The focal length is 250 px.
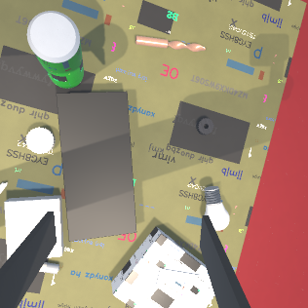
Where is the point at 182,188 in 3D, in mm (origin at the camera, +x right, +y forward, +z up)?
(49, 440, -61)

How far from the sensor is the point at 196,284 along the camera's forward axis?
414 mm

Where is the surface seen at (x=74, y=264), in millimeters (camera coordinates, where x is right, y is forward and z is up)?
(-131, 400, -181)

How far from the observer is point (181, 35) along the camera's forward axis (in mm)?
428

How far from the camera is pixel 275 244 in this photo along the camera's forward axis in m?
1.471

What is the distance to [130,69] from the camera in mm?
409

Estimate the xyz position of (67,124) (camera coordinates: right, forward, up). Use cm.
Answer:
(-12.5, 35.5, 4.3)

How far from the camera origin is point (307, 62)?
1.470 meters

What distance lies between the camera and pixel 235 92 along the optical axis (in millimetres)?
457

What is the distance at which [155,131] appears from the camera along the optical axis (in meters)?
0.424

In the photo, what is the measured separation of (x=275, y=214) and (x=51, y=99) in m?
1.440

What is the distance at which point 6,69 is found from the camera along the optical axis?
1.195ft

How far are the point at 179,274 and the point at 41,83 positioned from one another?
372 millimetres

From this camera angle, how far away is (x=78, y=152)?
0.360m
